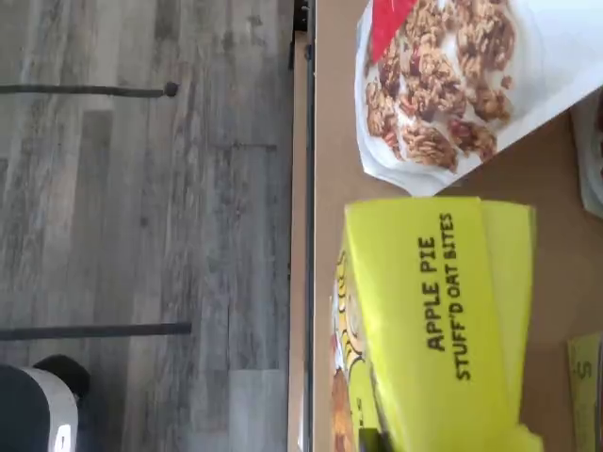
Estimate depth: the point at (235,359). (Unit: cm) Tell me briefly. Seen from the camera, the point at (235,359) lies at a depth of 99.4 centimeters.
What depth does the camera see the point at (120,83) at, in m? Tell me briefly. Relative to the camera, the point at (120,83) sits at a depth of 1.135 meters.
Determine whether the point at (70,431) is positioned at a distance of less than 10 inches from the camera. no
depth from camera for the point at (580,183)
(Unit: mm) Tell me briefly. From the viewpoint of this photo, the point at (580,183) is 313 millimeters away.
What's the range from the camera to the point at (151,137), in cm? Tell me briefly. The point at (151,137) sits 110.4 centimeters from the camera.
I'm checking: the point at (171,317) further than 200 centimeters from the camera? no
